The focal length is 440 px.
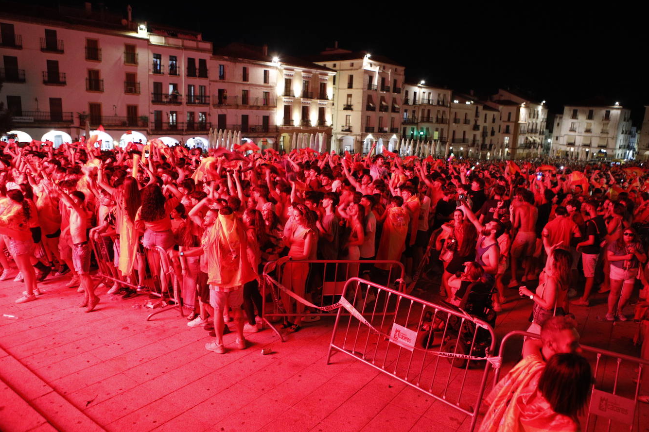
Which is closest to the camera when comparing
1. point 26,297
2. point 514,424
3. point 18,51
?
point 514,424

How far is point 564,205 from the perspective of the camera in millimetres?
8288

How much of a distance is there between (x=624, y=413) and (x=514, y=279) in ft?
17.2

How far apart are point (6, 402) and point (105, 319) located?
1969mm

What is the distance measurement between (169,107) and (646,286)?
4106 centimetres

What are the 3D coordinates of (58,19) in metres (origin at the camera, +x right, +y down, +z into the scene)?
(-21.35, -15.77, 34.97)

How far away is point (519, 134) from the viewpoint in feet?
252

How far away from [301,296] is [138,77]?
38.3 metres

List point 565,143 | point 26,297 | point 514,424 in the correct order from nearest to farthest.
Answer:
point 514,424 < point 26,297 < point 565,143

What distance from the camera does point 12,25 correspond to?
32.1 meters

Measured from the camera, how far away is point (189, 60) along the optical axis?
4102cm

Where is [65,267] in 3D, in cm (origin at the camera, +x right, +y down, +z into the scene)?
(-476, 94, 805)

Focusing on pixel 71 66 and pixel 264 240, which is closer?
pixel 264 240

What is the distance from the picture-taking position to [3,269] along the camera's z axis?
7.76 metres

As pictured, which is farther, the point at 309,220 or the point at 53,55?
the point at 53,55

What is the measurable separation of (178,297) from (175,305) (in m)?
0.23

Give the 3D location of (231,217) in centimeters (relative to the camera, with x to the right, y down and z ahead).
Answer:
(-106, 1, 498)

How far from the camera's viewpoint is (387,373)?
4.84 meters

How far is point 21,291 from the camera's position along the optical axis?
22.7ft

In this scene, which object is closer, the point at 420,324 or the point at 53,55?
the point at 420,324

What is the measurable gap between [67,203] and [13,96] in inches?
1351

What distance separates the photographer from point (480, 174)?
1603 centimetres

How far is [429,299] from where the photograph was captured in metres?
7.28
